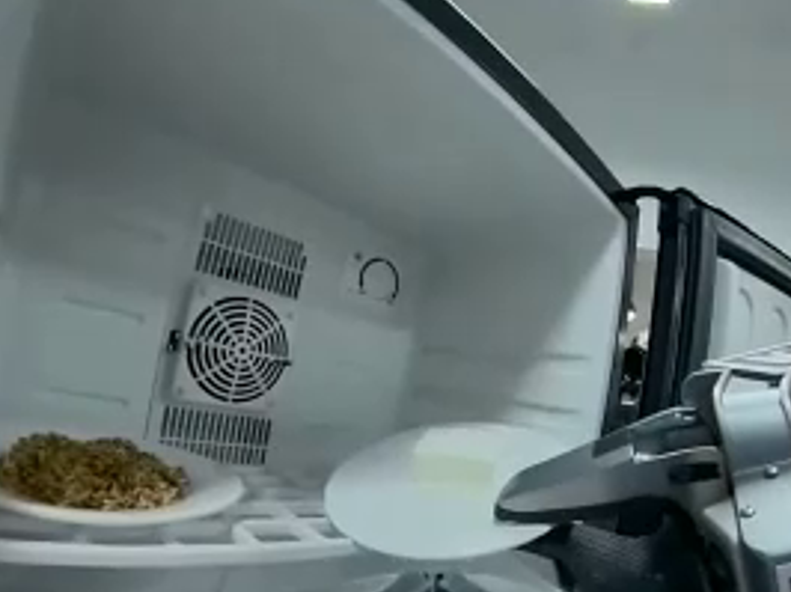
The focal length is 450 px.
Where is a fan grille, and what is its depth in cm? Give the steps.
Pixel: (236, 337)
Edges: (237, 298), (237, 403)
Size in the image = 403 - 298 = 105 px
Real size ≈ 7.9 cm
Depth = focal length · real size / size in the image = 450 · 7.9 / 105 = 33.9 cm
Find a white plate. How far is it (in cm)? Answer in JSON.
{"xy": [218, 489], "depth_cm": 20.6}
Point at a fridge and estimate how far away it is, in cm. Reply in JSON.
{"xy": [144, 153], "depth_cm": 26.6}
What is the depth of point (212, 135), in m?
0.265
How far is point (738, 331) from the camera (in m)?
0.309
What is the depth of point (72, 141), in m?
0.231
